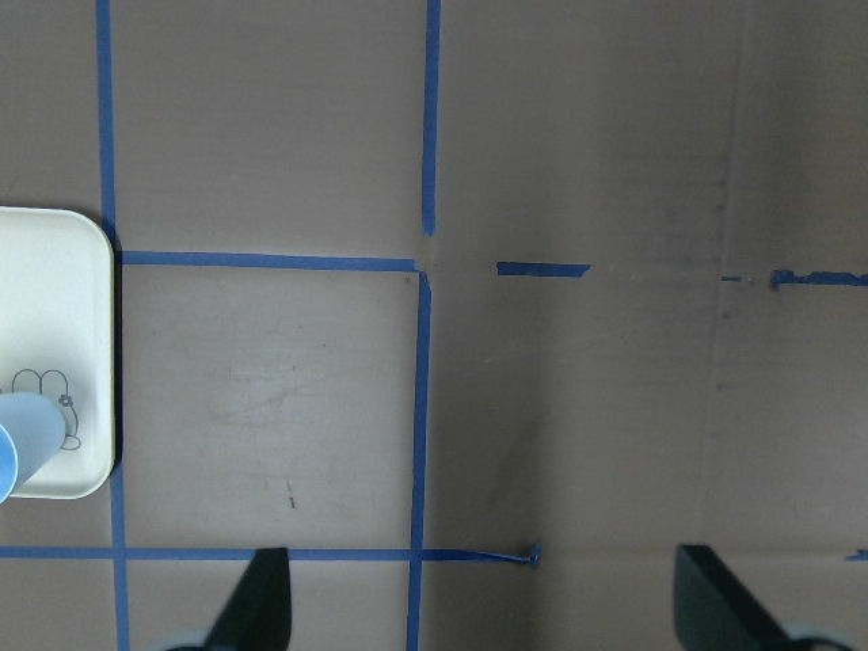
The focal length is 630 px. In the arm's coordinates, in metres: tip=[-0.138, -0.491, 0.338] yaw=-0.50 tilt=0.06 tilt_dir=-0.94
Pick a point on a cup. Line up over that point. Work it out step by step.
Cup: at (31, 419)
Where the gripper would land: (430, 345)
Gap right in the picture: about -0.284 m
Gap up in the picture: about -0.040 m
Picture right, in the arm's axes = (cos(yaw), sin(yaw)) = (cos(-0.50), sin(-0.50)) = (0.878, -0.479)
Picture up, in the arm's axes = (-sin(yaw), cos(yaw)) = (0.479, 0.878)
Move = gap right * picture right + gap up * picture up = -0.284 * (0.878, -0.479) + (-0.040) * (0.479, 0.878) = (-0.269, 0.101) m
New position = tip + move = (-0.138, -0.491) + (-0.269, 0.101) = (-0.407, -0.390) m
Distance to move = sqrt((-0.269)^2 + 0.101^2) = 0.287 m
Lined up before moving (within 0.02 m)? 0.287 >= 0.02, so no
